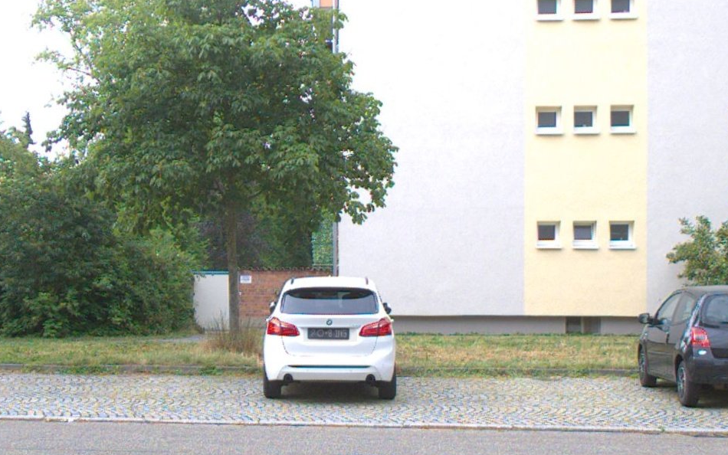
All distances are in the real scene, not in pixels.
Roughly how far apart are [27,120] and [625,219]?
43.3 meters

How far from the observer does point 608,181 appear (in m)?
32.1

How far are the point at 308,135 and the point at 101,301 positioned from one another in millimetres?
9994

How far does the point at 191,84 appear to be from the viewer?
20.6 metres

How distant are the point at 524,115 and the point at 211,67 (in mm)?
13593

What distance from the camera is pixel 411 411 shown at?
49.9 feet

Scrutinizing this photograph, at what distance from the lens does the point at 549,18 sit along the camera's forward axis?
3253 cm

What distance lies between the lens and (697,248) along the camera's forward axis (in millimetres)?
29909

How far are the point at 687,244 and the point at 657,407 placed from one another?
1555cm

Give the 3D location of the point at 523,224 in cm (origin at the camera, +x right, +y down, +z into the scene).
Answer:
(402, -7, 3205)

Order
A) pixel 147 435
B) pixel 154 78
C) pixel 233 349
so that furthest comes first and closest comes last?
pixel 233 349
pixel 154 78
pixel 147 435

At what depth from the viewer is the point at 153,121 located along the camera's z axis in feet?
68.2

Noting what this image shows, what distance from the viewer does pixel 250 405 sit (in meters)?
15.5

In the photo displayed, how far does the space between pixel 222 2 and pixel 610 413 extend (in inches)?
401

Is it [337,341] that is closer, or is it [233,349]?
[337,341]

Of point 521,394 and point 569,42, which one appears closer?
point 521,394

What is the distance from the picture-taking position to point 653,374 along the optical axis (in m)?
18.6

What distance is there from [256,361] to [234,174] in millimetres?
3710

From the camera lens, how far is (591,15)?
1280 inches

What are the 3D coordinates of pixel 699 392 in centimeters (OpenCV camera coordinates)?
(425, 202, 1625)

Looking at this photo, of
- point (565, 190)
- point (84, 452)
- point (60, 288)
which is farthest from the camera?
point (565, 190)

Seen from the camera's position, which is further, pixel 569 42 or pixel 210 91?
pixel 569 42

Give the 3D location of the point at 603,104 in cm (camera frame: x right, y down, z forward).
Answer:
(600, -294, 3217)
